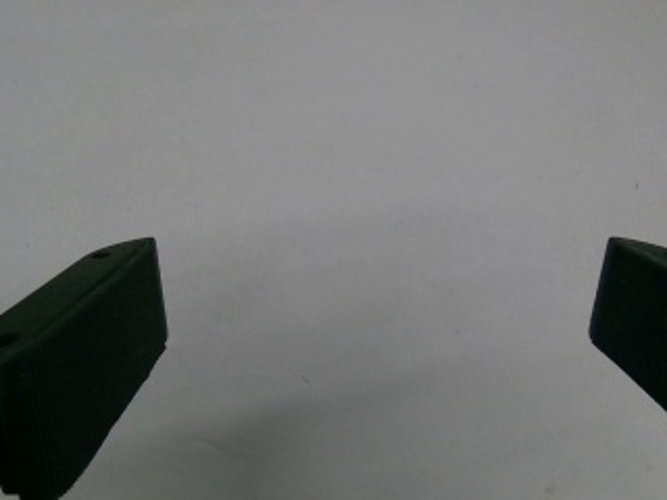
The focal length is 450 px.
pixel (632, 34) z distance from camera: 244 millimeters
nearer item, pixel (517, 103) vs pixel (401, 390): Pixel (401, 390)
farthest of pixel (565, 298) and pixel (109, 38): Pixel (109, 38)
